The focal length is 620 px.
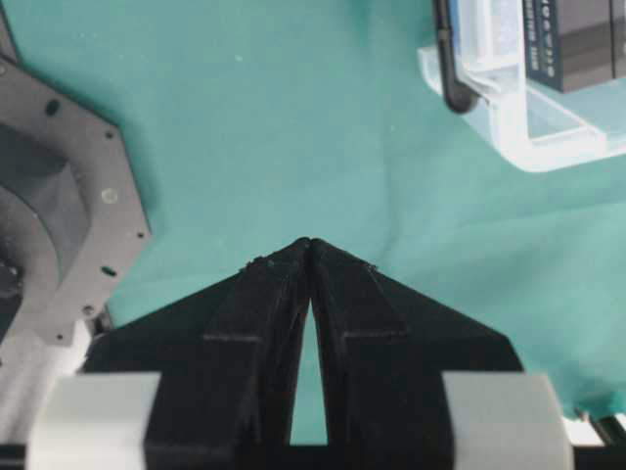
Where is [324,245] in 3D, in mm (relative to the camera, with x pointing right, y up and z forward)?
(5, -4, 156)

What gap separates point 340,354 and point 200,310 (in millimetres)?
26

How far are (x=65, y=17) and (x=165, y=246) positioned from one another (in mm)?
179

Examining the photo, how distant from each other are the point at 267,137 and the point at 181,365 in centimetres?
37.9

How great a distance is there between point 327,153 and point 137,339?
0.39m

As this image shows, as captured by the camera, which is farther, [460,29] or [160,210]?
[160,210]

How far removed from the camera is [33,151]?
0.43m

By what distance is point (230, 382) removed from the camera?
0.282 feet

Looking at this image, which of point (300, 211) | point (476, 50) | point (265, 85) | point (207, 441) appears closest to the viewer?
point (207, 441)

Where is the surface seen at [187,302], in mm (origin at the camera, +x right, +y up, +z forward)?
(-21, -13, 112)

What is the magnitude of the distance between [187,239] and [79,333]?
0.385 feet

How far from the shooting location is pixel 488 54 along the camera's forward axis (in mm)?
290

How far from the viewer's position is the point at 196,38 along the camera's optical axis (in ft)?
1.37

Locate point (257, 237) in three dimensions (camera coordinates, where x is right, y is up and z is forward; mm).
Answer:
(-35, -5, 493)

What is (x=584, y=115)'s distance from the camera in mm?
340

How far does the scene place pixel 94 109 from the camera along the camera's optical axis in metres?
0.43

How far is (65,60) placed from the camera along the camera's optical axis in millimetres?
413

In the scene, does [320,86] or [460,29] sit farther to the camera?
[320,86]

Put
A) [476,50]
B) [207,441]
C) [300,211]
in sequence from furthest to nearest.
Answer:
[300,211], [476,50], [207,441]

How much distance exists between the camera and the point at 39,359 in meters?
0.51

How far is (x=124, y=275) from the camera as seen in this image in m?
0.48

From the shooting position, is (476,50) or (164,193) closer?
(476,50)

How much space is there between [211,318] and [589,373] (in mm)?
597
